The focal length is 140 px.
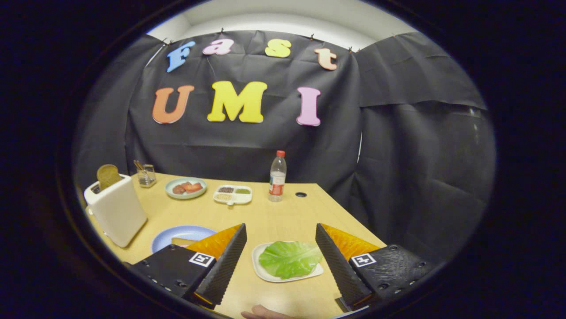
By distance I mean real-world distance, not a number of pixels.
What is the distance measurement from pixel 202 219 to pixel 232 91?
32.76 inches

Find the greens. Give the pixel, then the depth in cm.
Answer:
(289, 258), 23.8 cm

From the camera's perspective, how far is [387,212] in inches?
26.50

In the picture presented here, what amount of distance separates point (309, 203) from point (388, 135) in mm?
682

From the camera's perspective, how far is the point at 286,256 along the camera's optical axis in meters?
0.245

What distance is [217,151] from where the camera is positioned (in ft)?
2.647

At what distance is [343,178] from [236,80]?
1.106 meters

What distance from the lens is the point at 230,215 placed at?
42.0 centimetres

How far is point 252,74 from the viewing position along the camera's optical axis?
749mm

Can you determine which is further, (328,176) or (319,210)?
(328,176)

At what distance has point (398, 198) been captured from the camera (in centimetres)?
62.1

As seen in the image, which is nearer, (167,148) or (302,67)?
(167,148)

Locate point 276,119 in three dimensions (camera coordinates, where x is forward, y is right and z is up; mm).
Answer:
(861, -66, 315)

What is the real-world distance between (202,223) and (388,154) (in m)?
1.004

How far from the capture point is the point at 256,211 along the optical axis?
47.4cm

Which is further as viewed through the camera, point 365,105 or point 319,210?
point 365,105

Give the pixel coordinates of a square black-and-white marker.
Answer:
[202, 259]

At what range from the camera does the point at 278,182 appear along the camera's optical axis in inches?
21.66

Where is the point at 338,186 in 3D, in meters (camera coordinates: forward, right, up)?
(1.048, 0.397, -0.212)
